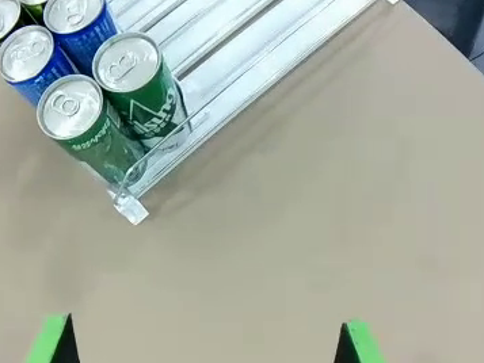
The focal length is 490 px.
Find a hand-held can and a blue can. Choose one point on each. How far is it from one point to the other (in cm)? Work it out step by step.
Hand-held can: at (77, 117), depth ≈ 33.8 cm
Blue can: at (31, 58), depth ≈ 35.9 cm
Difference across the image ≈ 6.9 cm
Depth difference = 35.9 - 33.8 = 2.1 cm
Straight-line distance = √(difference across the image² + depth difference²) = √(6.9² + 2.1²) = 7.2 cm
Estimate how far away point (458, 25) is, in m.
1.20
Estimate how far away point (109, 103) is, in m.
0.35
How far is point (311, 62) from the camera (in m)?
0.47
